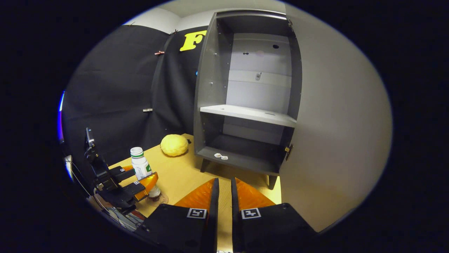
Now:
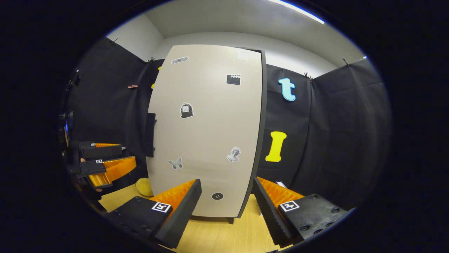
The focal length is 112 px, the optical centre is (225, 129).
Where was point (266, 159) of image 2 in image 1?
hidden
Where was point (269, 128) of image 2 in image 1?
hidden
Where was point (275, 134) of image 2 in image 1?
hidden
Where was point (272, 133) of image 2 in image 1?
hidden
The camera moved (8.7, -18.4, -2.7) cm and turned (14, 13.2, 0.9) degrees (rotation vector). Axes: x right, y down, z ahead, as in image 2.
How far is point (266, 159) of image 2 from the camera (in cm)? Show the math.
Match in image 1: hidden, so can't triangulate
Estimated depth ~ 82.9 cm
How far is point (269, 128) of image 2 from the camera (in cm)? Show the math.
Match in image 1: hidden, so can't triangulate
Estimated depth ~ 83.1 cm
